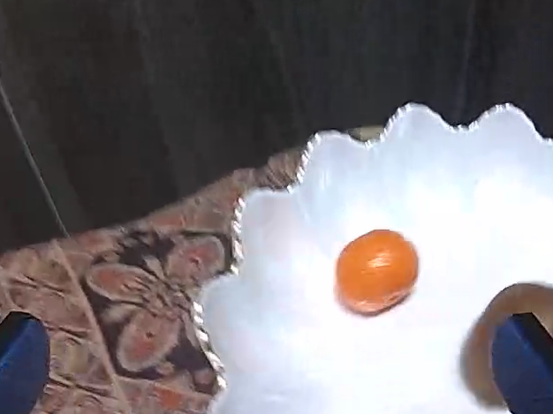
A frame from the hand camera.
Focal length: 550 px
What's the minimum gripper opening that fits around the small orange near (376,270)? 43 millimeters
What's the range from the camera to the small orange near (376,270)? 274 millimeters
